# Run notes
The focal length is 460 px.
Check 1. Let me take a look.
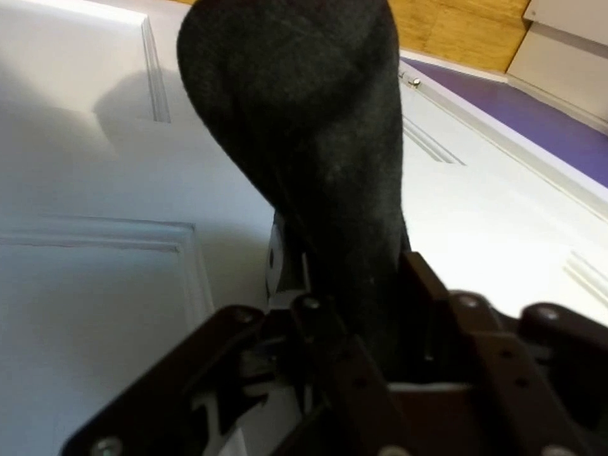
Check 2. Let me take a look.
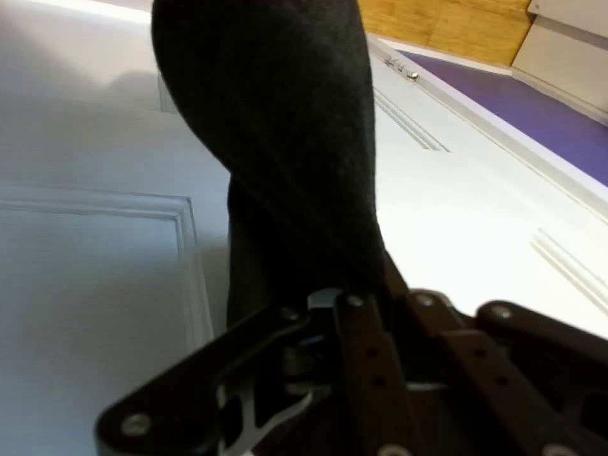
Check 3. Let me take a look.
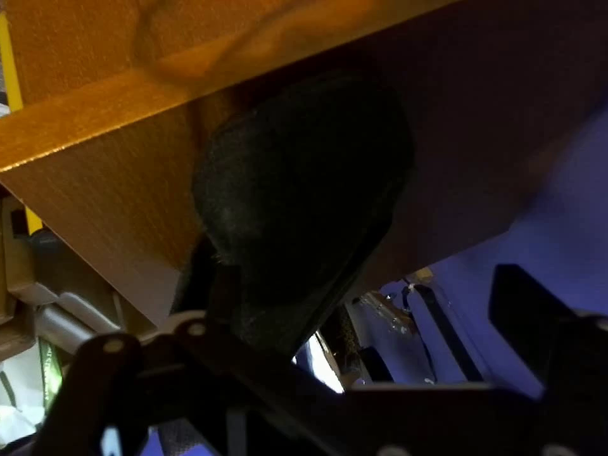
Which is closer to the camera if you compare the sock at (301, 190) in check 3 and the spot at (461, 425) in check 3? the spot at (461, 425) in check 3
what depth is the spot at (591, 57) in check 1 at 119.9 cm
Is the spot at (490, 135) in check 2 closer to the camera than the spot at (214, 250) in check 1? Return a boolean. false
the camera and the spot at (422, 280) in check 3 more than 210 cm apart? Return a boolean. false
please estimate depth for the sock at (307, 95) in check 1 13.2 cm
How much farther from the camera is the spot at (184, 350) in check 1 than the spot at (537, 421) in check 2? 2.7 cm
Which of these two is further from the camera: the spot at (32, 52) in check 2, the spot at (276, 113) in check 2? the spot at (32, 52) in check 2
